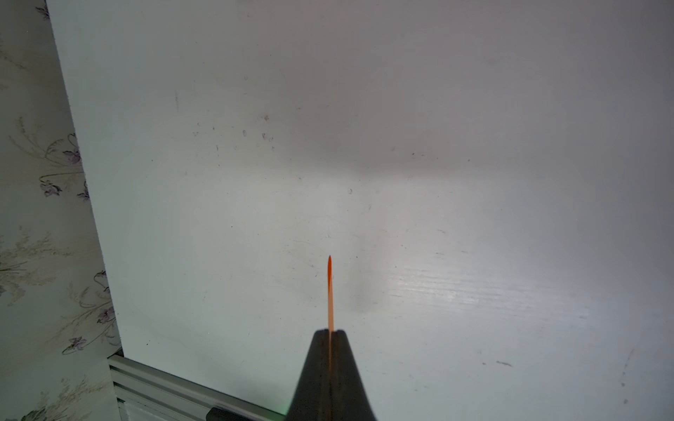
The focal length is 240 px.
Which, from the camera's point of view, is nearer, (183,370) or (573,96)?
(573,96)

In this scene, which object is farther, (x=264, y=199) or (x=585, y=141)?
(x=264, y=199)

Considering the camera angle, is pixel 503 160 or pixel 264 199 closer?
pixel 503 160

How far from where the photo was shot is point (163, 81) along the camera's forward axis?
243 mm

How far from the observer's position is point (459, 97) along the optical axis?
15.9 centimetres

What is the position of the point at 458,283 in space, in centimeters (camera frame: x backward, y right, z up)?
(-18.1, 9.7, -5.4)

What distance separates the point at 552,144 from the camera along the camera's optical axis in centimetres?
14.7

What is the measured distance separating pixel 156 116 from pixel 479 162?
0.312 meters

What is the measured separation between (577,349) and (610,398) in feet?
0.122

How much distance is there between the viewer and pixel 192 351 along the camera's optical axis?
30.7 centimetres

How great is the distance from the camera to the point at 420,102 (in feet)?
0.549

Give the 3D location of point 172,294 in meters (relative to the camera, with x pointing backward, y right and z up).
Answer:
(-0.301, -0.204, -0.104)

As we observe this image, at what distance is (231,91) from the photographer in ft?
0.716

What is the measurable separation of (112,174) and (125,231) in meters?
0.070

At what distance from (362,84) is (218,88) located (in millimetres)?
137

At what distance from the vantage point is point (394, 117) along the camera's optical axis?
0.575ft

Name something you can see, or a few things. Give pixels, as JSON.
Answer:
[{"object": "orange paper", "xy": [330, 291]}]

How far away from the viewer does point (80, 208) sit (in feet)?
1.177
